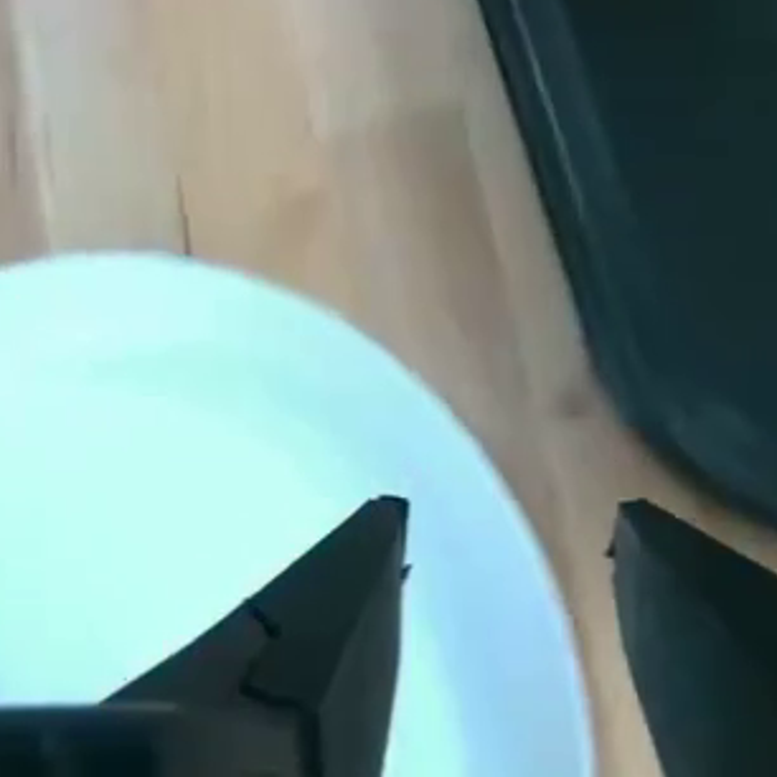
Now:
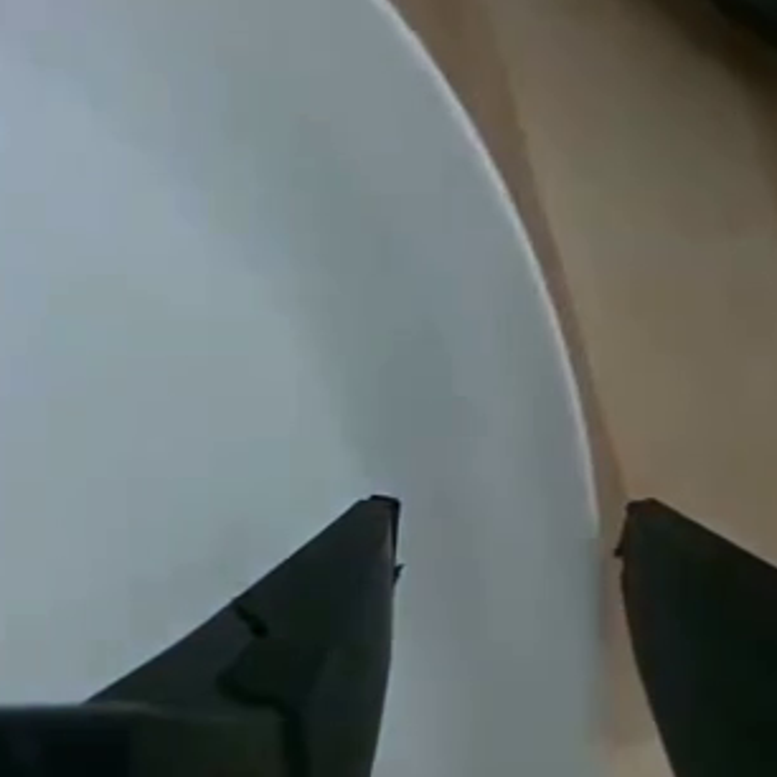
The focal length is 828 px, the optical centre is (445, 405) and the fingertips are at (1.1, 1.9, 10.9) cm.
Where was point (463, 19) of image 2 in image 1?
[530, 439]
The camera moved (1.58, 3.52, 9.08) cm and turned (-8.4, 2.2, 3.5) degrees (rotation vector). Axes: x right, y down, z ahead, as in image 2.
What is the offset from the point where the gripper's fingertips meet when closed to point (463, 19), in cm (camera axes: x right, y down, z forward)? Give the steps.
Same point in image 1: (530, 439)
Lens distortion: small
With the camera's turn undone = (530, 439) rotated by (8.4, -2.2, -3.5) degrees = (497, 313)
Disparity in y = 313 - 19 = 294 px
Pixels from centre = 313 - 405 = -92 px
Depth = (focal length · move down - pixels from centre · move ahead) / disparity = (828 · 3.52 - (-92) · 9.08) / 294 = (2914.56 - (-835.36)) / 294 = 3749.92 / 294 = 12.8 cm
Right of the camera = (x - centre x) · depth / focal length = (463 - 445) · 12.8 / 828 = 0.3 cm
Down from the camera = (y - centre y) · depth / focal length = (19 - 405) · 12.8 / 828 = -6.0 cm
Offset = (right, down, depth) - fingertips = (0.3, -6.0, 12.8) - (1.1, 1.9, 10.9) = (-0.8, -7.9, 1.9) cm
Would the fingertips close on that exact spot? no
